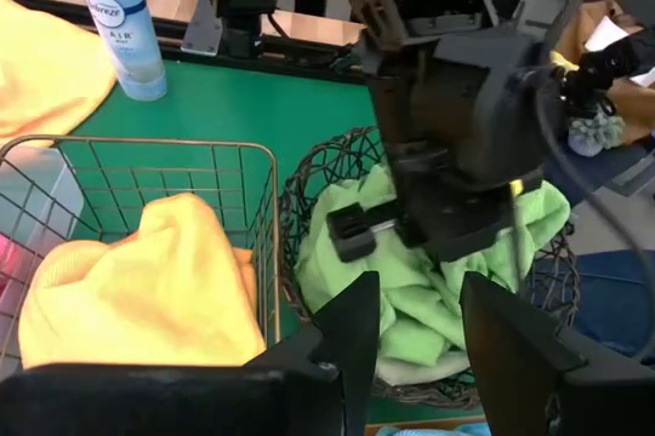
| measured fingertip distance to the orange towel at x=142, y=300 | 27.8 centimetres. |
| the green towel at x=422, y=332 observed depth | 31.8 centimetres. |
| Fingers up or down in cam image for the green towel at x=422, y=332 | Down. |
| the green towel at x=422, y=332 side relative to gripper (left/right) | Right. |
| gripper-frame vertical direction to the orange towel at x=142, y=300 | Down. |
